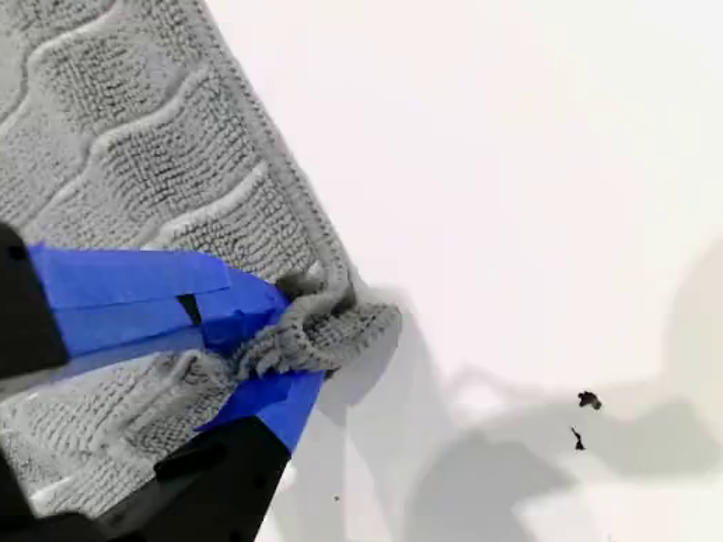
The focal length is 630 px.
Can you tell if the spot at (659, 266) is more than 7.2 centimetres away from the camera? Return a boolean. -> True
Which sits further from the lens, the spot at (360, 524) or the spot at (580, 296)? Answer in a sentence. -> That's the spot at (360, 524).
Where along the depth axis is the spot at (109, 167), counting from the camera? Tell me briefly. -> Around 16.0 centimetres.
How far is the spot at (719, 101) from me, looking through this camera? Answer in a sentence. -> The depth is 10.3 centimetres.
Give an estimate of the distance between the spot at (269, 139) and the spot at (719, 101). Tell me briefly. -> Approximately 8.9 centimetres.
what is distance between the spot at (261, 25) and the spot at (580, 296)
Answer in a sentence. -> That's roughly 8.7 centimetres.
